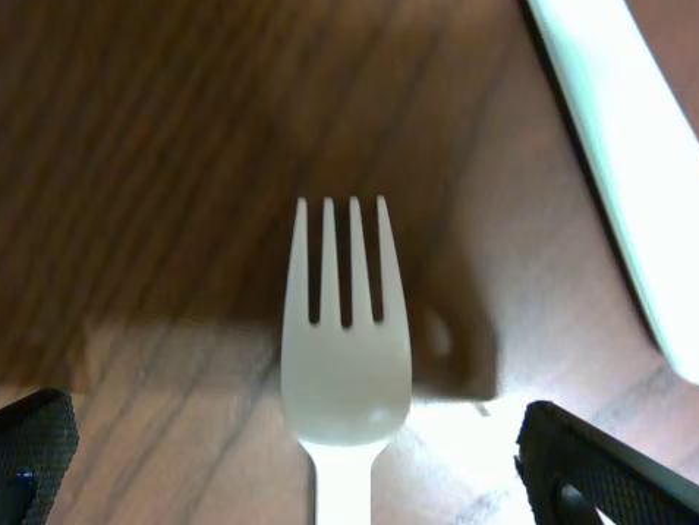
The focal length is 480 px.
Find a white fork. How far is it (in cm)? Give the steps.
Pixel: (345, 364)
Edges: (282, 360), (409, 360)
Size in the image = 409 - 282 = 127 px
Real size: about 2.5 cm
Distance = focal length * real size / size in the image = 480 * 2.5 / 127 = 9.4 cm
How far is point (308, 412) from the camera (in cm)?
9.5
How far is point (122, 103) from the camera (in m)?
0.09
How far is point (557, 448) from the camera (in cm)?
8.3
